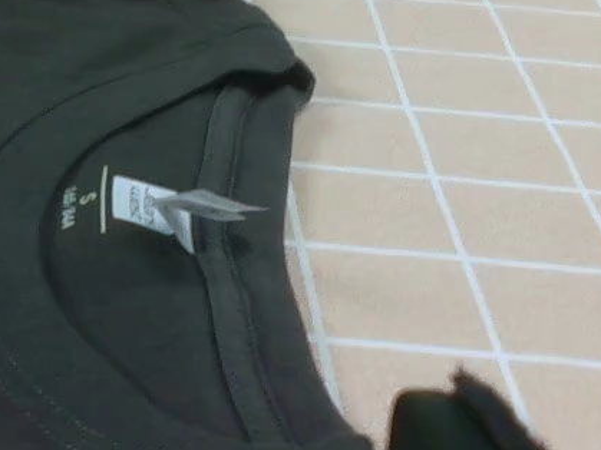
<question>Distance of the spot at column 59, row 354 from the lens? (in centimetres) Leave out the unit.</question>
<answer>31.5</answer>
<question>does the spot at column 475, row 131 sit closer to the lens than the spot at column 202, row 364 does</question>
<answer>No</answer>
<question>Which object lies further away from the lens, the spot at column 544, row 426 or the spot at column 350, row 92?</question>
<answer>spot at column 350, row 92</answer>
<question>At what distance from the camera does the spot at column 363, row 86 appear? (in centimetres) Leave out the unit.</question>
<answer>44.0</answer>
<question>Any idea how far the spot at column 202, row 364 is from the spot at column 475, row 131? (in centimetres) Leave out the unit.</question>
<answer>15.0</answer>
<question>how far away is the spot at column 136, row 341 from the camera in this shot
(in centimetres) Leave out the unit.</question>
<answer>32.5</answer>
